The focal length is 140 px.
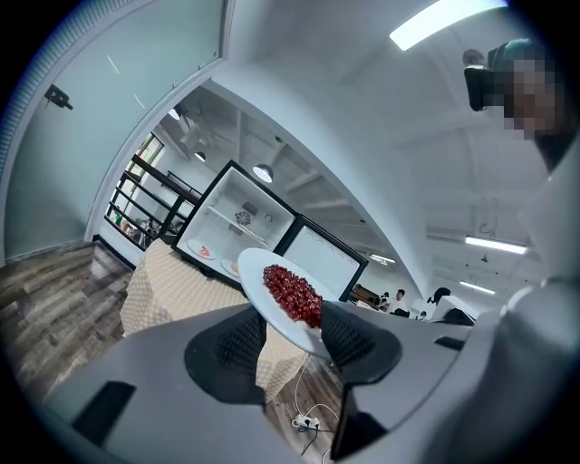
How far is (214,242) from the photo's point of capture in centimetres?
72.2

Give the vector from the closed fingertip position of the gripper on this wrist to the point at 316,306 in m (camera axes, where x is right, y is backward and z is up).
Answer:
(0.014, -0.001, -0.012)

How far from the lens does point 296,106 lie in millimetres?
1359

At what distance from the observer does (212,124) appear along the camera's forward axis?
3434 mm

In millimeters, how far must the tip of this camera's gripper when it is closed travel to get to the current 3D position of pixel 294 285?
13

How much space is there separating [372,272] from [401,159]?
4.372m

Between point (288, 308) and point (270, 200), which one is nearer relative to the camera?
point (288, 308)

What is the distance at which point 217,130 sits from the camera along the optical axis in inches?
144.78

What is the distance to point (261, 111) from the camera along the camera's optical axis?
1217 millimetres

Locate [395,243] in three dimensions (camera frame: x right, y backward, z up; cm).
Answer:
(203.6, -230.5, -21.6)

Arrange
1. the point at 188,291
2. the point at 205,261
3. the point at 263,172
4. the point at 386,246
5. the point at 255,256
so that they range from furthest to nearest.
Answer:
the point at 263,172
the point at 386,246
the point at 205,261
the point at 188,291
the point at 255,256

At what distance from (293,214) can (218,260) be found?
44.2cm

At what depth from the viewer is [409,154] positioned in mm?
1964

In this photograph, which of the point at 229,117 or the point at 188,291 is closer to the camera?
the point at 188,291

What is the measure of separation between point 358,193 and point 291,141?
3.744 ft

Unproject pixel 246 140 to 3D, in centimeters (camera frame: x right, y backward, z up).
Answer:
(-144.8, -387.8, 298.8)

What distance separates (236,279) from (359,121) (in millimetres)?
2606

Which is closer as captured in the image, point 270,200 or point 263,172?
point 270,200

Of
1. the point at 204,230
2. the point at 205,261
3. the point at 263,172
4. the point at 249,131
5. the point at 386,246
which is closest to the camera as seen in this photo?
the point at 205,261

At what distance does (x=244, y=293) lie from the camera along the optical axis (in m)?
0.639

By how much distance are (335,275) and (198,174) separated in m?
6.263

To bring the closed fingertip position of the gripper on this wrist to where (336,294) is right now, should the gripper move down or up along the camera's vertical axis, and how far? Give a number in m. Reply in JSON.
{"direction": "down", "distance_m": 0.245}

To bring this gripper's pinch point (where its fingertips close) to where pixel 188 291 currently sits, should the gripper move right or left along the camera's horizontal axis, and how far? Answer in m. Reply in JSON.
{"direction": "left", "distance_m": 0.365}

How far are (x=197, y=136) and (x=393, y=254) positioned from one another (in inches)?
257.80

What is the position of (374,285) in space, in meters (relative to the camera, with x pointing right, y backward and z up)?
(3.313, -4.770, -2.138)

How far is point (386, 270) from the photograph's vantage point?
4.891 m

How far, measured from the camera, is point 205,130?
3.577 m
